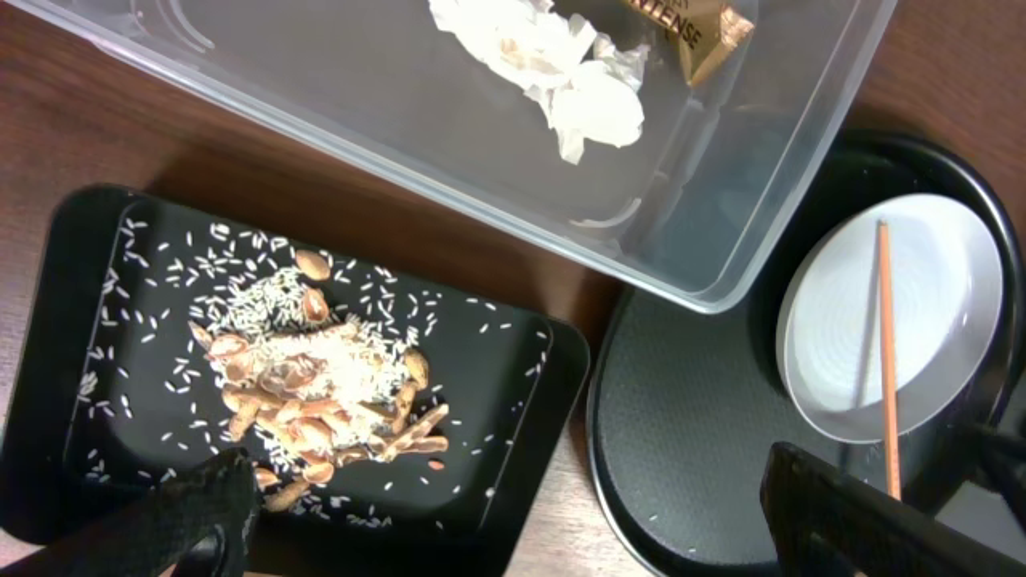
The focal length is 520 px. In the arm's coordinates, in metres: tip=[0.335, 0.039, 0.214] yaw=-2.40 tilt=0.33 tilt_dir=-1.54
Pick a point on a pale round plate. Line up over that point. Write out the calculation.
Pale round plate: at (946, 262)
Going straight down, the gripper lands at: (430, 267)
Error right in the picture ≈ 0.382 m
Error up in the picture ≈ -0.003 m
Picture right, in the arm's axes = (cos(yaw), sin(yaw)) = (cos(-2.40), sin(-2.40)) = (-0.737, -0.675)
Picture up, in the arm's axes = (-sin(yaw), cos(yaw)) = (0.675, -0.737)
Move = error right · picture right + error up · picture up = 0.382 · (-0.737, -0.675) + (-0.003) · (0.675, -0.737) = (-0.284, -0.256) m
Goal = tip + move = (0.335, 0.039) + (-0.284, -0.256) = (0.051, -0.217) m
Distance to move = √((-0.284)² + (-0.256)²) = 0.382 m
Lined up before moving (within 0.02 m)? 0.382 ≥ 0.02, so no
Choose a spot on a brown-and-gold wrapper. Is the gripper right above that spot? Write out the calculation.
Brown-and-gold wrapper: at (707, 26)
Going straight down, the gripper lands at: (430, 267)
Error right in the picture ≈ 0.149 m
Error up in the picture ≈ 0.135 m
Picture right, in the arm's axes = (cos(yaw), sin(yaw)) = (cos(-2.40), sin(-2.40)) = (-0.737, -0.675)
Picture up, in the arm's axes = (-sin(yaw), cos(yaw)) = (0.675, -0.737)
Move = error right · picture right + error up · picture up = 0.149 · (-0.737, -0.675) + 0.135 · (0.675, -0.737) = (-0.019, -0.200) m
Goal = tip + move = (0.335, 0.039) + (-0.019, -0.200) = (0.316, -0.161) m
Distance to move = √((-0.019)² + (-0.200)²) = 0.201 m
Lined up (within 0.02 m)? 0.201 ≥ 0.02, so no
